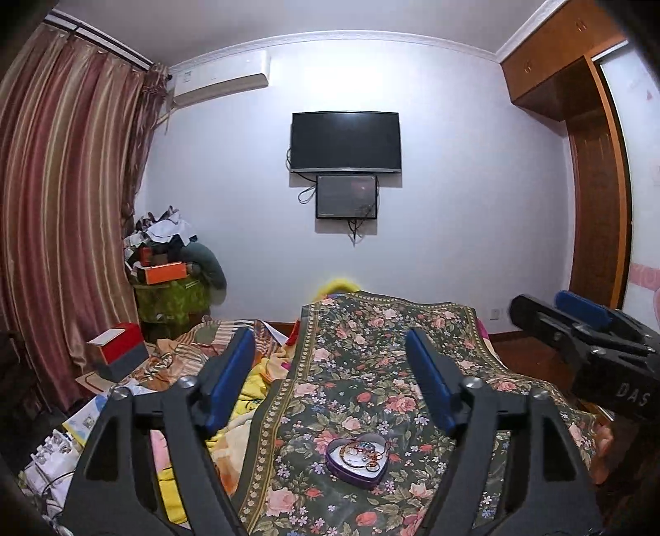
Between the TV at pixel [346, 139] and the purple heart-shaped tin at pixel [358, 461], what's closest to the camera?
The purple heart-shaped tin
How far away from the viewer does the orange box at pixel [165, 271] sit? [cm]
About 130.7 cm
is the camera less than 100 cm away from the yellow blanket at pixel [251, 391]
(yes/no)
Yes
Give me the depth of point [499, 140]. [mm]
About 1479 mm
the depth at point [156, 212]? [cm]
About 168.3 cm
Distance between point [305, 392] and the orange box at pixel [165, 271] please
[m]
About 1.281 m
